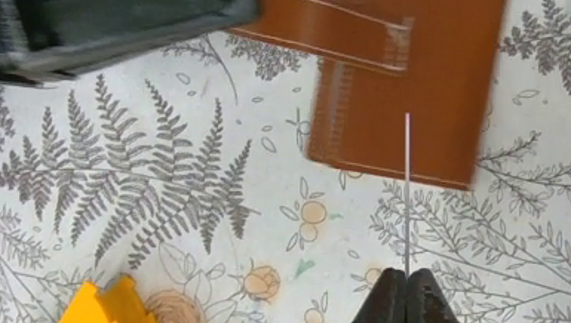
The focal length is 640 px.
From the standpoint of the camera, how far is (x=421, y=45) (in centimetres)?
27.1

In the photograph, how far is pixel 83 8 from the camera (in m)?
0.244

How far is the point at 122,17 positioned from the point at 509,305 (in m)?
0.196

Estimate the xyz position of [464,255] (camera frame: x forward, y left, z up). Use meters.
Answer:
(0.283, -0.082, -0.043)

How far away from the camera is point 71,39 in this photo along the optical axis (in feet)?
0.796

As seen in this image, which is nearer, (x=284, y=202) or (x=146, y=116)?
(x=284, y=202)

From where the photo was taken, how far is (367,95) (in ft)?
0.880

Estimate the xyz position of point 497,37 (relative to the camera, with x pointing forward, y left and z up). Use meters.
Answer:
(0.277, -0.094, 0.056)

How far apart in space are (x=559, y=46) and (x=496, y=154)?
56 mm

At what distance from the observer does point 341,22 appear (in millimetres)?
253

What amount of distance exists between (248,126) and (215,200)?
41 millimetres

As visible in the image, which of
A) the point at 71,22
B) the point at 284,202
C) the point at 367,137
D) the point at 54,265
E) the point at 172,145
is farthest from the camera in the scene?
the point at 54,265

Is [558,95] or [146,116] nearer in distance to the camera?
[558,95]

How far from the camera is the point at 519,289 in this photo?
0.272 metres

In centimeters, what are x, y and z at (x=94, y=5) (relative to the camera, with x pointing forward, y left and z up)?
(24.4, 6.5, 5.4)

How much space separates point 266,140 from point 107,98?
95 millimetres

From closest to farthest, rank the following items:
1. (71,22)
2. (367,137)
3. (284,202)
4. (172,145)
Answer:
(71,22) → (367,137) → (284,202) → (172,145)

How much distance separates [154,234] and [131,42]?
133 millimetres

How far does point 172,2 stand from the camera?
0.806 ft

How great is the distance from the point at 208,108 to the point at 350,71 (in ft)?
0.331

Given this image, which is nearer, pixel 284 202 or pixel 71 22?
pixel 71 22

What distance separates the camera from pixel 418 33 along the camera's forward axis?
0.271 m

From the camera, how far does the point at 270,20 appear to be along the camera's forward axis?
0.250m
